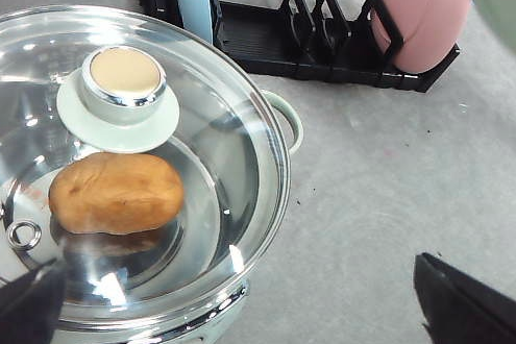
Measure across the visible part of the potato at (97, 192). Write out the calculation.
Real span ~ 9.2 cm
Edges: (49, 191), (182, 195)
Span in the image = sqrt((182 - 49)**2 + (195 - 191)**2) = 133 px
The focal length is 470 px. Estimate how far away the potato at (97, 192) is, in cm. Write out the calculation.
Distance = focal length * real span / span in the image = 470 * 9.2 / 133 = 32.5 cm
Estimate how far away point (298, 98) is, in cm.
60.2
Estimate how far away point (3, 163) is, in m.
0.36
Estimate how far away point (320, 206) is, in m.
0.51
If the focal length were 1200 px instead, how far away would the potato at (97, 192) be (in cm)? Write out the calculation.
Distance = focal length * real span / span in the image = 1200 * 9.2 / 133 = 83.0 cm
